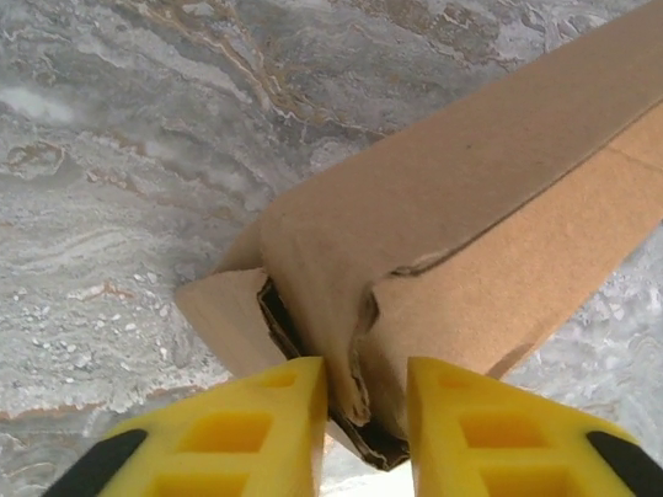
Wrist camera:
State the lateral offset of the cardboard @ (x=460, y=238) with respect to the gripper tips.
right 1.6 cm
